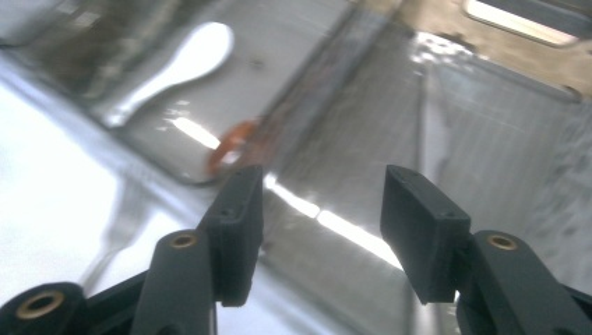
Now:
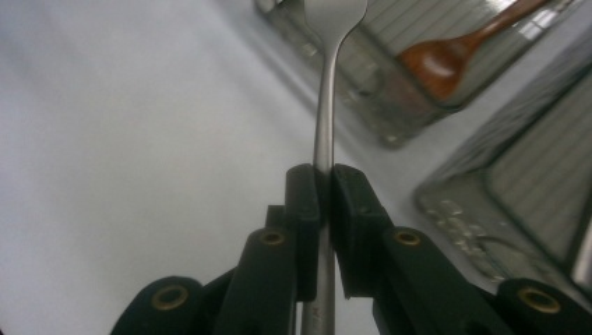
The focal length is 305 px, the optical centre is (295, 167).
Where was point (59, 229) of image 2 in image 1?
out of view
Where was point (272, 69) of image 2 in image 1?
[124, 178]
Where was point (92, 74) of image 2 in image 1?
out of view
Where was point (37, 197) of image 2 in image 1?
out of view
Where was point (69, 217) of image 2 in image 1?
out of view
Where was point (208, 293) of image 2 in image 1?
on the gripper
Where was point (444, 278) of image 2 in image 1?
on the gripper
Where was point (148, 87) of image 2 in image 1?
[13, 223]
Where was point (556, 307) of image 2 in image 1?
on the gripper
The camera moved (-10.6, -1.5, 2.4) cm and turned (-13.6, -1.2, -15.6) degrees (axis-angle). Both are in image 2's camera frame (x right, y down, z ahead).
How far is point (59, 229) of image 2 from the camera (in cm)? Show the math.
Same point in image 1: out of view, so can't triangulate
Estimated depth ≈ 19.2 cm
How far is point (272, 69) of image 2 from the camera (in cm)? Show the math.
Same point in image 1: (124, 178)
Lens distortion: small
With the camera's turn undone = (124, 178) rotated by (13.6, 1.2, 15.6) degrees = (139, 59)
Parallax in x = 139 - 272 = -133 px
Pixels from centre = 139 - 295 = -156 px
Depth = (focal length × move right - pixels from centre × move ahead) / parallax = (305 × (-10.6) - (-156) × 2.4) / (-133) = (-3233 - (-374.4)) / (-133) = -2858.6 / (-133) = 21.5 cm
